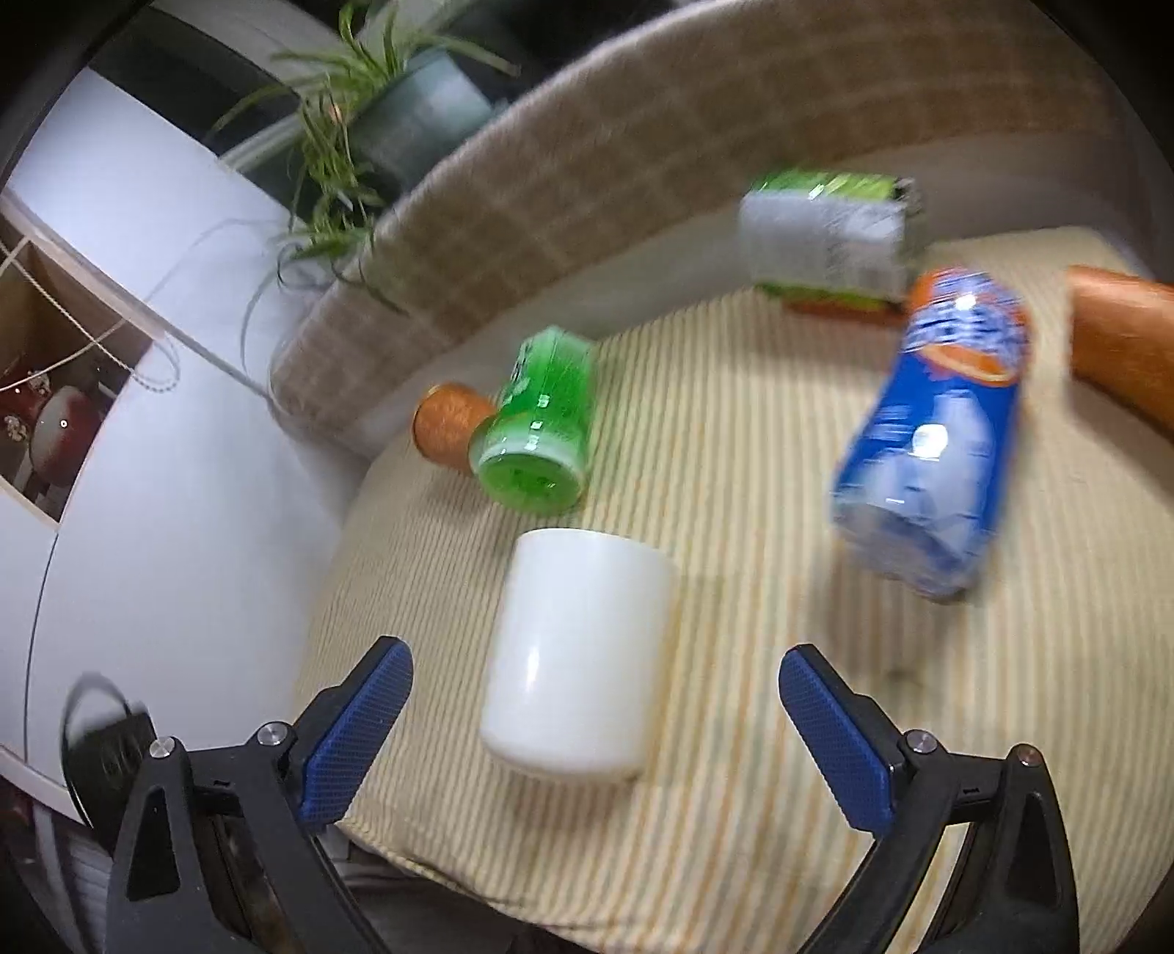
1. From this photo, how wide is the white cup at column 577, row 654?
Roughly 69 millimeters.
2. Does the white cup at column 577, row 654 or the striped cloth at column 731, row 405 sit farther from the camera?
The striped cloth.
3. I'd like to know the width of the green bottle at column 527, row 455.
Roughly 60 millimeters.
